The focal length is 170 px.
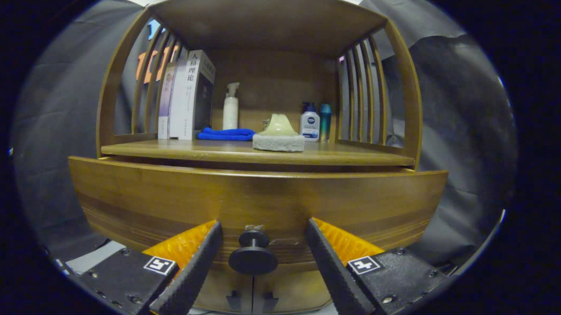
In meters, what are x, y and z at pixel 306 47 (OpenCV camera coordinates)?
(0.099, -0.432, 0.462)

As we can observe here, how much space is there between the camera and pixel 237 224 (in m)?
0.14

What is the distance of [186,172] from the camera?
0.13 metres

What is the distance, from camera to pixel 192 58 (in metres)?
0.33

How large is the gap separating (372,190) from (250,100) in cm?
51.2

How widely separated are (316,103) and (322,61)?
0.20 metres

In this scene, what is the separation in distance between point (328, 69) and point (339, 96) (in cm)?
14.5

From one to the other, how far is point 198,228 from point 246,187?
58mm

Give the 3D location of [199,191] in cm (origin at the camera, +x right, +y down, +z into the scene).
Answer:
(-6.8, 3.4, 13.3)

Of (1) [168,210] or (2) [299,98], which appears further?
(2) [299,98]

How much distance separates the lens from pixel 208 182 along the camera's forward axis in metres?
0.13

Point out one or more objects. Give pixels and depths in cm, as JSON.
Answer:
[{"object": "white pump bottle", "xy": [230, 107], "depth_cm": 49.9}, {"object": "round black knob", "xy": [253, 254], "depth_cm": 9.9}, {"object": "countertop stand books", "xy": [189, 95], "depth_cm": 34.7}, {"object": "folded blue cloth", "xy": [226, 134], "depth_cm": 41.8}]

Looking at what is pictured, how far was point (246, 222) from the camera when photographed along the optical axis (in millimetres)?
143

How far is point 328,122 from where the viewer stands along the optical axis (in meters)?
0.56

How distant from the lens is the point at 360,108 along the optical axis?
1.363 feet

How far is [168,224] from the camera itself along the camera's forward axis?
5.26 inches

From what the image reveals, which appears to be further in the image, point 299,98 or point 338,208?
point 299,98
